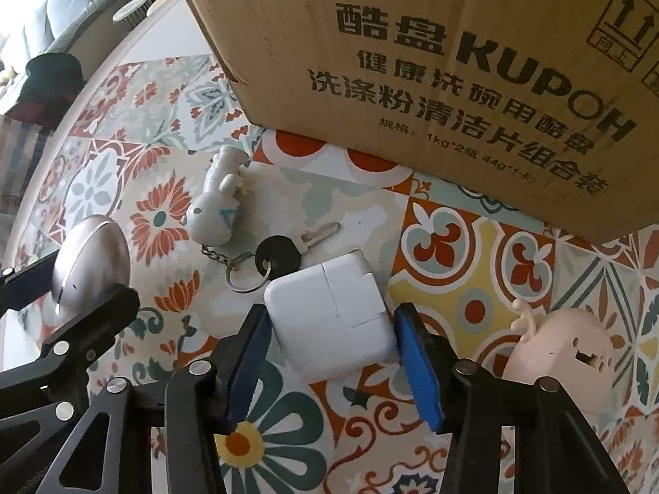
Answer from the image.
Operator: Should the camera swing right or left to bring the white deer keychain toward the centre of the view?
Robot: Left.
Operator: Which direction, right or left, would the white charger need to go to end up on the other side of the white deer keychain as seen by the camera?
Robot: Left.
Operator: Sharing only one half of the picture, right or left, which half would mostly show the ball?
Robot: Left.
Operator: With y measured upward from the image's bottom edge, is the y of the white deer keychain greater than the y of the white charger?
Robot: Yes.
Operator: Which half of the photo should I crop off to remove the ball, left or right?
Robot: Left.
